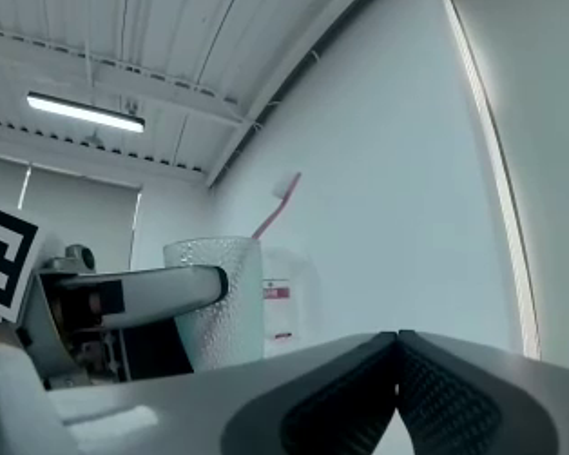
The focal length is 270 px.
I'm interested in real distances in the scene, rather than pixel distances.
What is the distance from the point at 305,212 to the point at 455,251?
39.13 inches

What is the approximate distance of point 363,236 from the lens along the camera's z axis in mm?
1101

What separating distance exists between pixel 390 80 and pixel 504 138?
0.592 m

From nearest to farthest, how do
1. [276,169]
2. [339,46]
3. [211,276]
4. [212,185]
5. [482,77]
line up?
[211,276], [482,77], [339,46], [276,169], [212,185]

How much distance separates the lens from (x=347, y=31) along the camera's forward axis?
4.937ft

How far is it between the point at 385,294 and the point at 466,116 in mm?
696

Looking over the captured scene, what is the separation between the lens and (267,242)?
2.100 metres

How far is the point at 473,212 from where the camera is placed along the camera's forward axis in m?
0.642

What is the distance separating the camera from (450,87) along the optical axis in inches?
29.39

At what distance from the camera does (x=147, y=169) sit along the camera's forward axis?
408.4cm

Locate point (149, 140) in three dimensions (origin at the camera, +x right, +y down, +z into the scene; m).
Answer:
(-1.742, -1.021, 3.507)

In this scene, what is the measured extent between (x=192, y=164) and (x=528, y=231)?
415.4 centimetres

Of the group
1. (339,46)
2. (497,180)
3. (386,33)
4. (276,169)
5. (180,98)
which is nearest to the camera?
(497,180)

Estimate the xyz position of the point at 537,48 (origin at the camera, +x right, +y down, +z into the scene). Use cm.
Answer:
(82.2, -64.2, 54.8)

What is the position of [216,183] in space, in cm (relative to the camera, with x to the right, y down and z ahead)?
(-101.8, -62.4, 428.0)

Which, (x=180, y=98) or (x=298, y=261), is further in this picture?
(x=180, y=98)

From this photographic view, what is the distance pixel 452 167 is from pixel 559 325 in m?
0.590

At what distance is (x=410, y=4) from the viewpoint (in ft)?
3.219

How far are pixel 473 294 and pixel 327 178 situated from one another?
96.6cm

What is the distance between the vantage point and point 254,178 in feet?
8.474

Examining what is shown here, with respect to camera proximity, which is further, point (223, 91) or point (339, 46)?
point (223, 91)

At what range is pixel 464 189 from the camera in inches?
26.59
